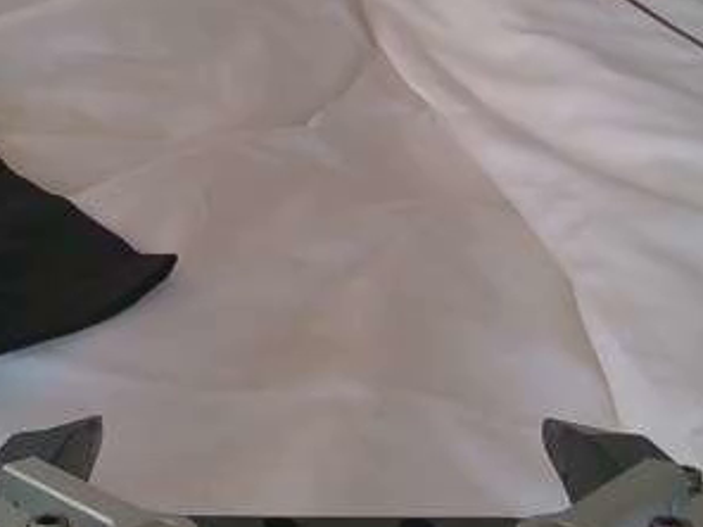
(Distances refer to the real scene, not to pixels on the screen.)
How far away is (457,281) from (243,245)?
3.65 inches

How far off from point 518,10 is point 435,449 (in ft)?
1.38

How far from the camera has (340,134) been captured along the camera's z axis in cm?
51.9

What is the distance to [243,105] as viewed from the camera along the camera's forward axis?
52.7cm

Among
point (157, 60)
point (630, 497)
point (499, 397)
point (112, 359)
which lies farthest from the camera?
point (157, 60)

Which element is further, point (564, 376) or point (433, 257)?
point (433, 257)

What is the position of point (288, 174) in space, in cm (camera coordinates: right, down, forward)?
(-3.1, -4.3, 44.5)

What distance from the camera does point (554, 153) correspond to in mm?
480

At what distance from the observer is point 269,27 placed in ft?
2.16

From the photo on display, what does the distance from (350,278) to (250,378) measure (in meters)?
0.08

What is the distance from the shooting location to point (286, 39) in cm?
65.0

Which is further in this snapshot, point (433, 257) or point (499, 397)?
point (433, 257)

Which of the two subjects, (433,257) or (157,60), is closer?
(433,257)

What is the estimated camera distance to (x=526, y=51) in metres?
0.59

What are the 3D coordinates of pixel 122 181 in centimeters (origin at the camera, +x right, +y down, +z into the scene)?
(-9.9, -3.5, 39.3)

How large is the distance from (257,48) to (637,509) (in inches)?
20.33

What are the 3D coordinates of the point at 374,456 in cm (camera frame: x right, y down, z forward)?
(0.7, 6.0, 29.6)

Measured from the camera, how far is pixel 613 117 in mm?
494

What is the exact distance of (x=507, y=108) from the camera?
560mm

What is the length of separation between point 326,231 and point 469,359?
91 millimetres

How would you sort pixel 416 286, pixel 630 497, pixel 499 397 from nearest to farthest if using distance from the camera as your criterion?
pixel 630 497 → pixel 499 397 → pixel 416 286

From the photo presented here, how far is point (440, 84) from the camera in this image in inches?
24.49

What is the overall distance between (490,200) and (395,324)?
0.14m
